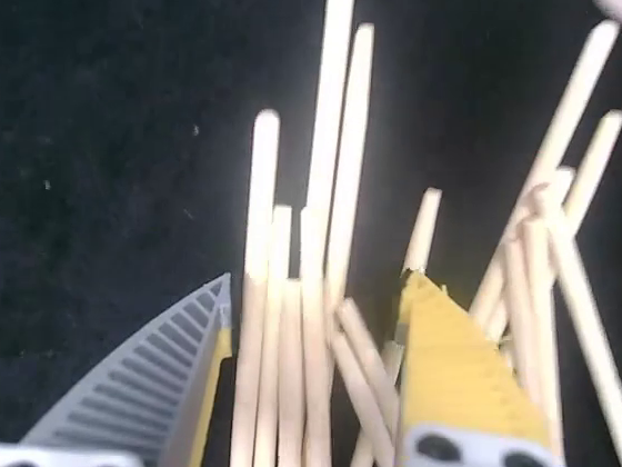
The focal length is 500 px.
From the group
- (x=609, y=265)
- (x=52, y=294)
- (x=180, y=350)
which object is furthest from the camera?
(x=609, y=265)

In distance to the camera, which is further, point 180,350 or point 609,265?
point 609,265

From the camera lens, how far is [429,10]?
12.6 centimetres

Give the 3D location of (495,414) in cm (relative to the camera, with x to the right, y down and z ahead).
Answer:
(3.1, 3.0, 8.5)

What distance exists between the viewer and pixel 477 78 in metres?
0.132

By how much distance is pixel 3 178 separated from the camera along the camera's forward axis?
0.378ft

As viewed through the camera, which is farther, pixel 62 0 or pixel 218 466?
pixel 218 466

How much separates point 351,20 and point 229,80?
3.3cm

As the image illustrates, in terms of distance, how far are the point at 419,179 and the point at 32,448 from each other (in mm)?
103

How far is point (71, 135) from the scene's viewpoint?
0.381 ft

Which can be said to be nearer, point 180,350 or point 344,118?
point 180,350

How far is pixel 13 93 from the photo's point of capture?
0.112 m

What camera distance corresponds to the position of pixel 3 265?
119 mm

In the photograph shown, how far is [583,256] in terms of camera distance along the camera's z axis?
0.490 feet

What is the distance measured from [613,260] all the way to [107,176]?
0.144m

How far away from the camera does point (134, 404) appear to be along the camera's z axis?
0.087 m

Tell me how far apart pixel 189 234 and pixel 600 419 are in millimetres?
140

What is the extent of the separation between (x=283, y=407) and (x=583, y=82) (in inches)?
4.64

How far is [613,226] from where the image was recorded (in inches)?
5.88

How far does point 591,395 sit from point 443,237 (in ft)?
0.245

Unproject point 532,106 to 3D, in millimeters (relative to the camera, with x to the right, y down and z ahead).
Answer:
(60, -34, 137)

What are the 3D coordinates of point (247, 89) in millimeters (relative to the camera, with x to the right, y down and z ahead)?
(-16, -35, 122)

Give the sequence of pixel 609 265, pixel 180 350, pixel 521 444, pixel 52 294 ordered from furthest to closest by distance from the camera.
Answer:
pixel 609 265 → pixel 52 294 → pixel 180 350 → pixel 521 444
